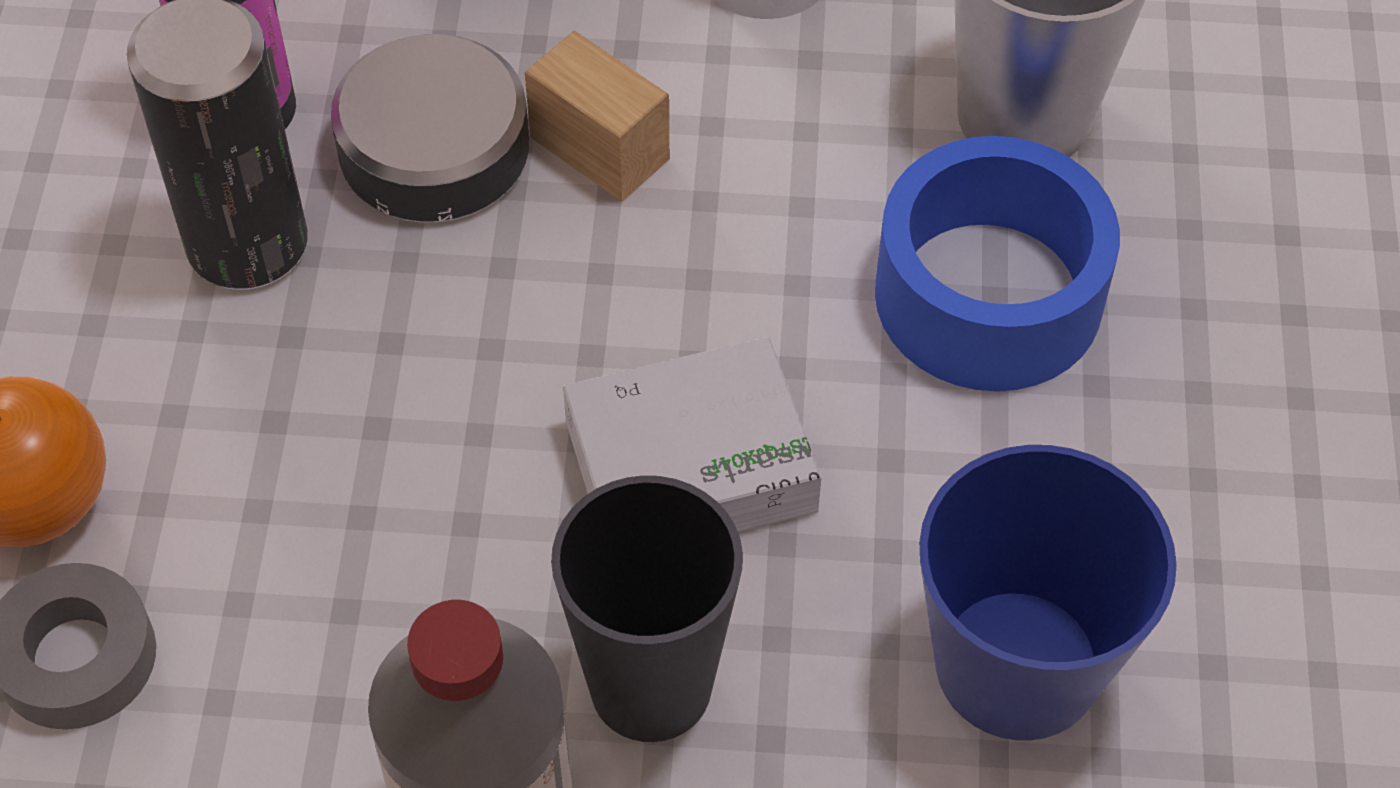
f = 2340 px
the spot at pixel (126, 79) vs the can at (219, 140), which is further away
The spot at pixel (126, 79)
What distance is the cup at (1040, 585) from the camera at?
91.9 cm
Estimate depth: the block at (598, 115).
100.1 cm
From where the camera is, is the spot at pixel (934, 408) the more distant one compared to the spot at pixel (931, 534)?
Yes
